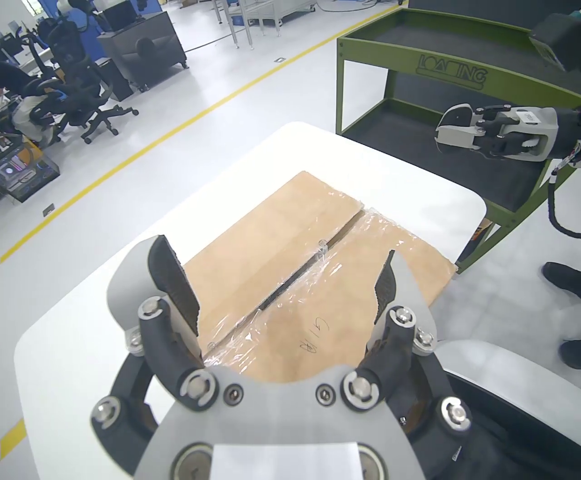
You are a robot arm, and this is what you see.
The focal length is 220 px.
Of point 469,257 and point 482,346, the more remote from the camera is point 469,257.
The picture puts point 241,182 at a depth of 23.1 in.
The distance between the lens and point 97,257 is 53.1 in.
Between point 430,369 and point 239,143, the one that lies farther from the camera is point 239,143.
Point 65,174 appears at a camera distance of 77.0 in.
The real-world distance between point 469,257 and point 241,182 is approximately 34.3 in.
